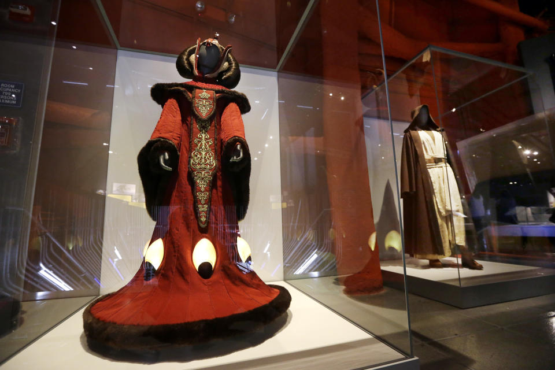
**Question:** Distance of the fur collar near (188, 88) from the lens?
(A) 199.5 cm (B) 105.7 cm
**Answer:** A

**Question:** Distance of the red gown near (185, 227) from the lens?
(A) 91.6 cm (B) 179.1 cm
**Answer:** B

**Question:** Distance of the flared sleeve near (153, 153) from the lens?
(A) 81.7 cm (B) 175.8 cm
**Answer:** B

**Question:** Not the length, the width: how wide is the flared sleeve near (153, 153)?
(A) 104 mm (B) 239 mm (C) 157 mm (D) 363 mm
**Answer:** B

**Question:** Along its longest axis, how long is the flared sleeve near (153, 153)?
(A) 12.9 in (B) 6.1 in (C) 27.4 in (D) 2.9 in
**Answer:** C

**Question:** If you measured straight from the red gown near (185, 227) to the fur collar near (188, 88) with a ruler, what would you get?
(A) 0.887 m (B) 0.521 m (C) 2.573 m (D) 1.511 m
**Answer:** A

